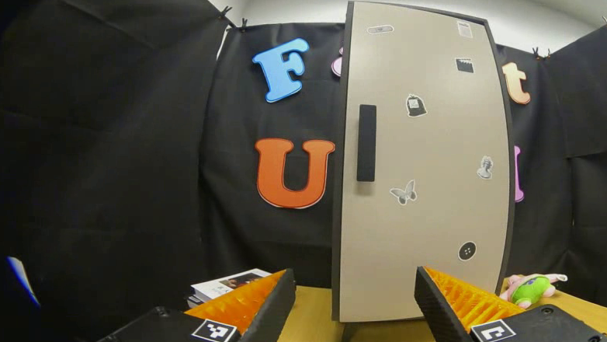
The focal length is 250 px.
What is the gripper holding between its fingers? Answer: The gripper is not holding anything.
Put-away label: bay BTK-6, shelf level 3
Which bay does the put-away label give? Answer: Bay BTK-6
How far is the spot at pixel (399, 68) located from the tall beige cabinet @ (422, 168)? Use meters. Answer: ~0.234m
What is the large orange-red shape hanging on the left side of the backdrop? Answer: It is a letter U.
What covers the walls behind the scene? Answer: The walls are covered with black fabric-like sheets.
Is the spot at pixel (555, 106) nearer the camera than the spot at pixel (432, 60) is? Answer: nope
